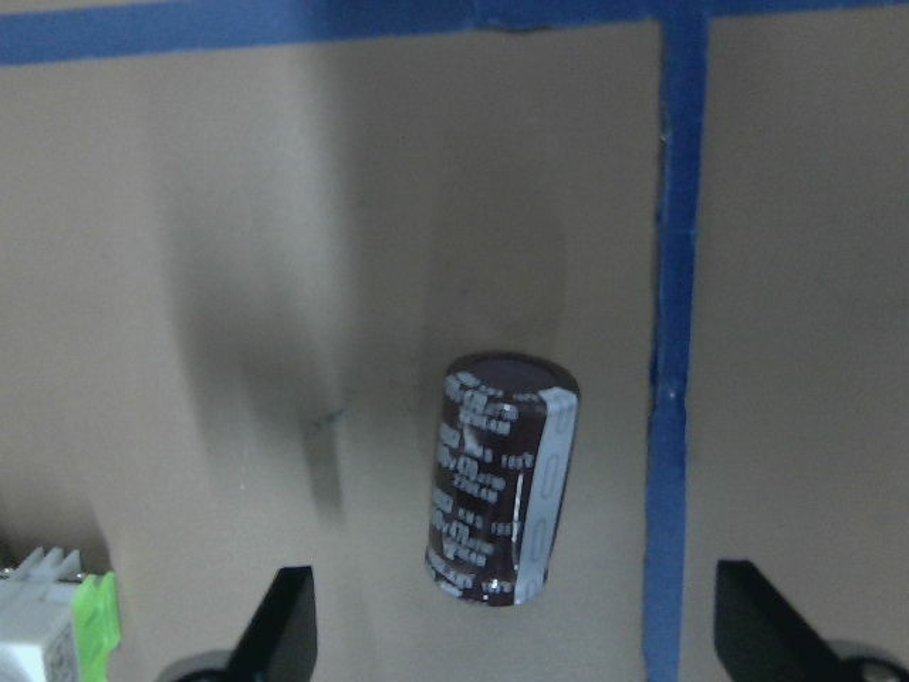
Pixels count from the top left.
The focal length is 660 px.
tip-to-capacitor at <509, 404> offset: 0 cm left; 5 cm up; 2 cm back
